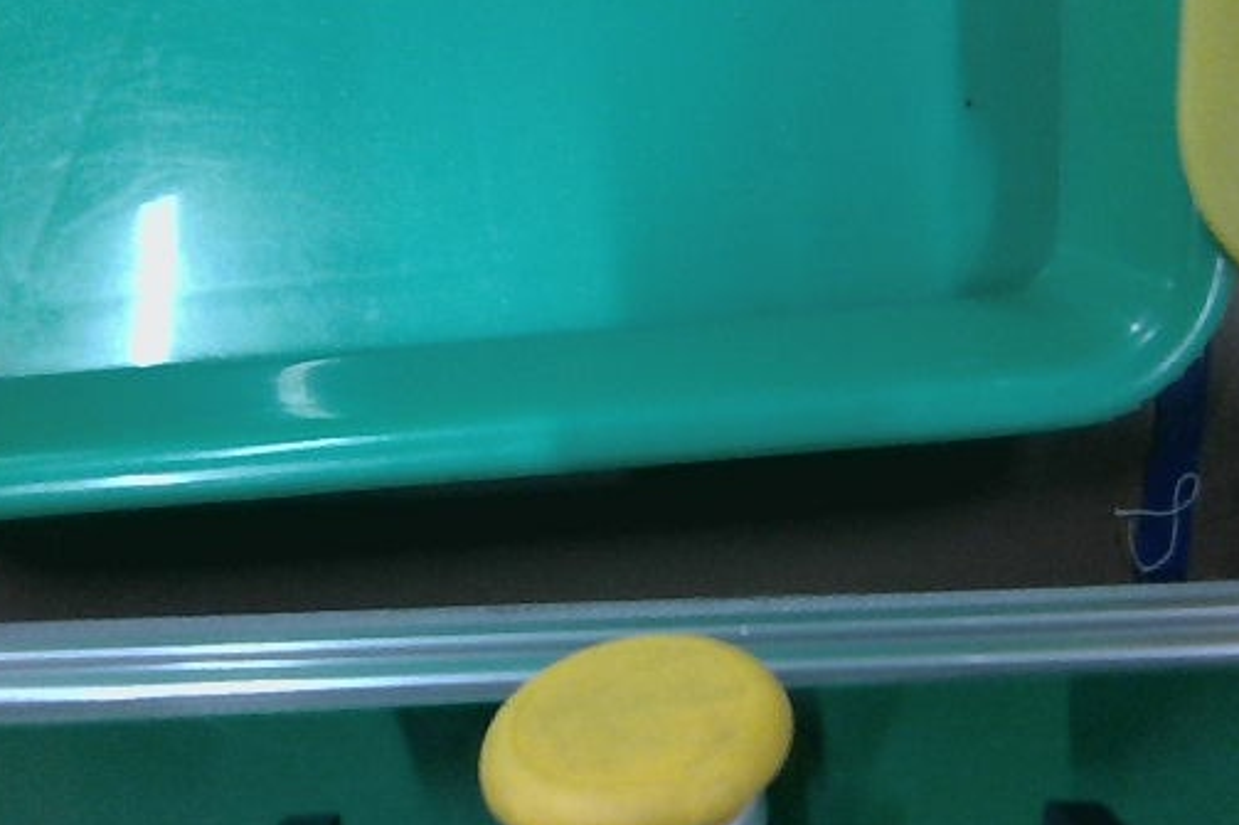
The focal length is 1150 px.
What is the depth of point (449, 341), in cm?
21.5
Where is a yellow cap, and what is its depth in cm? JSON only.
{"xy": [631, 752], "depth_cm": 13.6}
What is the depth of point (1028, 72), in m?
0.202
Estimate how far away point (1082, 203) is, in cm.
20.3
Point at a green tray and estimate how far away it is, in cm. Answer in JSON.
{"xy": [291, 161], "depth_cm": 20.8}
